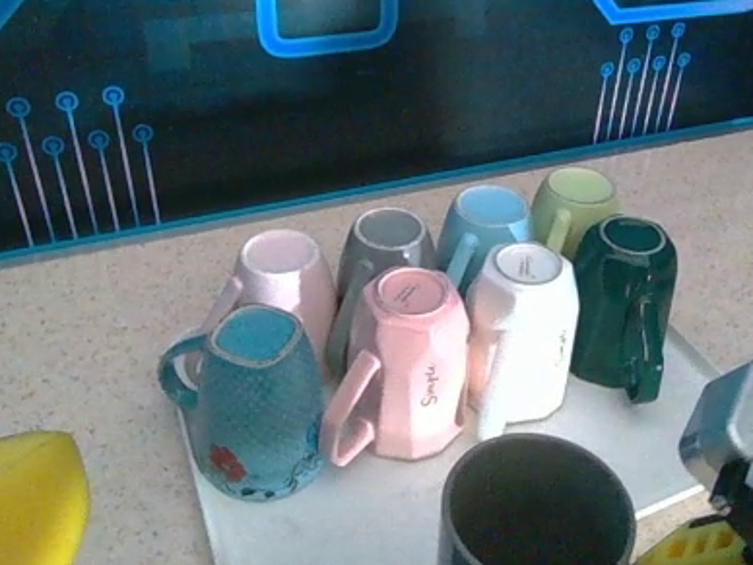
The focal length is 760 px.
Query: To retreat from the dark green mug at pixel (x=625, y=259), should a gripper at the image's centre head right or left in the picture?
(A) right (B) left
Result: B
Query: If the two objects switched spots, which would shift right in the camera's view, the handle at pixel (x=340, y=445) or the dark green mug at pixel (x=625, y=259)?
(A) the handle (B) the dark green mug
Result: A
